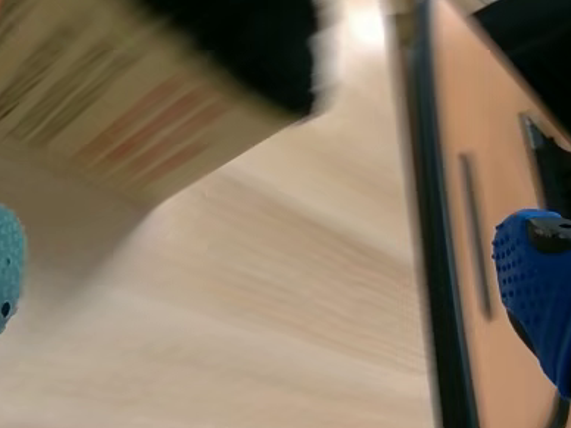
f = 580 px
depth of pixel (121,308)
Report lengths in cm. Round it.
26 cm.
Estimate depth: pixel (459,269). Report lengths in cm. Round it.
52 cm.
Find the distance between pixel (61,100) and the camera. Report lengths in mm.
207 mm.
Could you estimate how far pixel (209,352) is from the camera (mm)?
283 mm.
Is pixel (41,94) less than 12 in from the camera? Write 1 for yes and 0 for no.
1
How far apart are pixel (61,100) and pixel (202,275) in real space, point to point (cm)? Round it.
12 cm.
